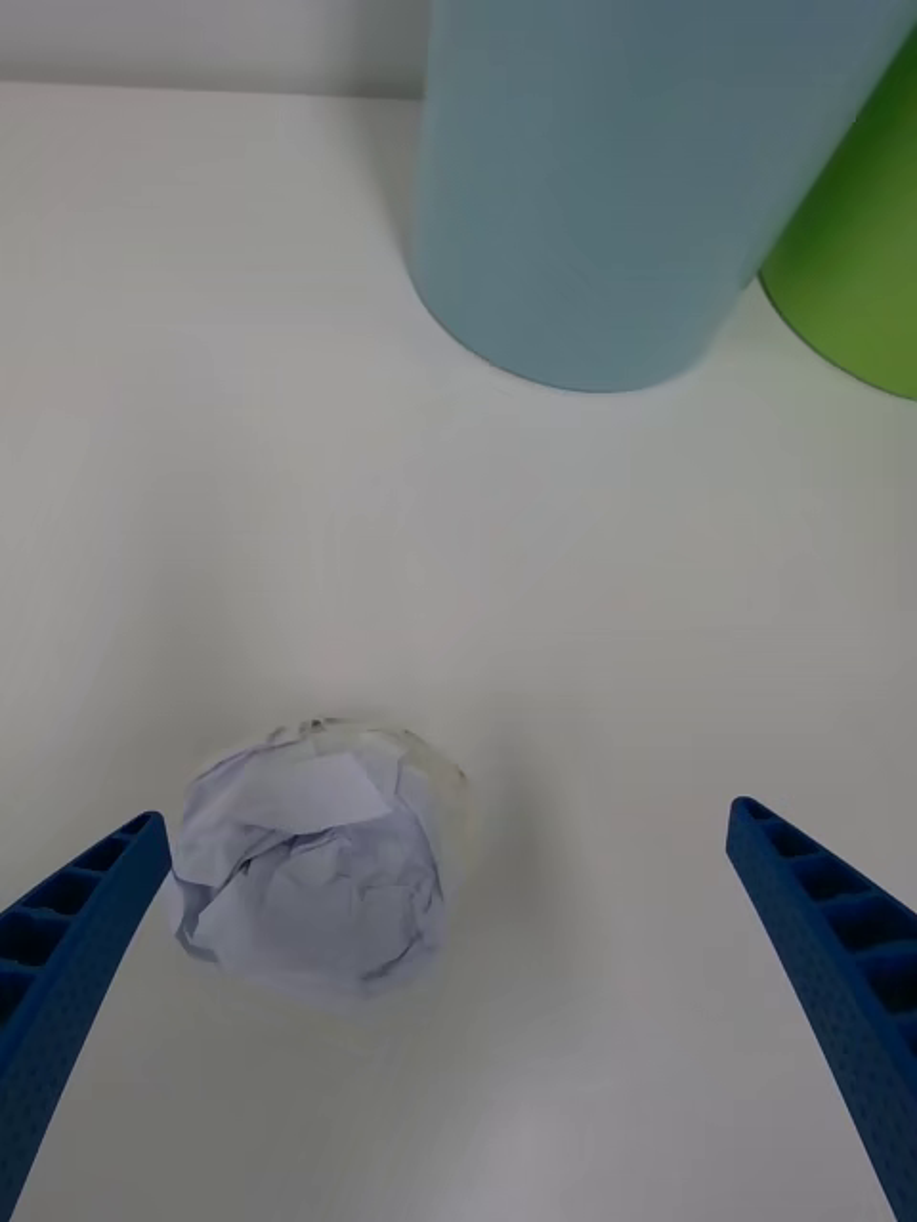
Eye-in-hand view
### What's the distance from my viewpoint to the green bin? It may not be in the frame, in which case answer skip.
314mm

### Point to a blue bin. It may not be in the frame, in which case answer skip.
(612, 170)

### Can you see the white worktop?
yes

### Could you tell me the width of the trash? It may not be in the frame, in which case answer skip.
64mm

